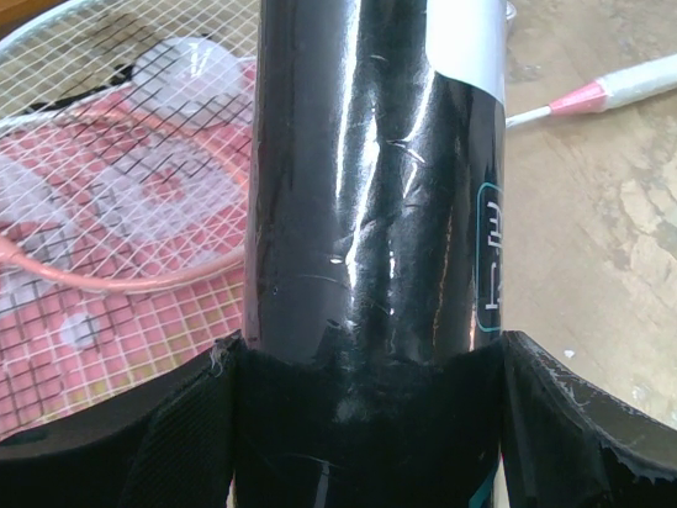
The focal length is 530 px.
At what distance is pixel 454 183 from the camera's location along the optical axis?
112mm

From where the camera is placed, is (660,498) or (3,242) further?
(3,242)

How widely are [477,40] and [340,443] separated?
9.3cm

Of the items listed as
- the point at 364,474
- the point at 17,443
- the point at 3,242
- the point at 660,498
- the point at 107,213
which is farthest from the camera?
the point at 107,213

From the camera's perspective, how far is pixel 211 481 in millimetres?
118

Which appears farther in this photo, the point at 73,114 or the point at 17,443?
the point at 73,114

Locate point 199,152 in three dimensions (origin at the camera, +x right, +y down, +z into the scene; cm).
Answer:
(-7.9, -5.9, 32.1)

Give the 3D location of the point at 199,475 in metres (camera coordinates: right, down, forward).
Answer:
(-0.028, 0.045, 0.112)

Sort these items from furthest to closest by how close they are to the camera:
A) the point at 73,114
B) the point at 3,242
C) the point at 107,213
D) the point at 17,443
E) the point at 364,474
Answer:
1. the point at 73,114
2. the point at 107,213
3. the point at 3,242
4. the point at 364,474
5. the point at 17,443

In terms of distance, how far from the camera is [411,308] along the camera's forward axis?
10.7 centimetres

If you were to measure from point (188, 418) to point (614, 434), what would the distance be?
0.253 feet

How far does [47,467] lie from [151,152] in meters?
0.27

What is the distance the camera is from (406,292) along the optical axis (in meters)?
0.11

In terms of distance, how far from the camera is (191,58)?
0.35 meters

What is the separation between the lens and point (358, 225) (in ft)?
0.36

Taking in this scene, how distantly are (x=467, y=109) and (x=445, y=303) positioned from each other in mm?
43

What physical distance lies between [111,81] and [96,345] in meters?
0.17

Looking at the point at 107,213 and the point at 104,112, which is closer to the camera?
the point at 107,213

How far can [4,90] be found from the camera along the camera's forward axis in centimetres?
33.4

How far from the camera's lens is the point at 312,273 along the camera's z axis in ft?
0.36

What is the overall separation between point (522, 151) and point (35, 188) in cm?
29.9

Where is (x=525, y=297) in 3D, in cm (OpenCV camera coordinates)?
(11.3, 2.6, 30.6)

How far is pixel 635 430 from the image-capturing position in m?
0.08
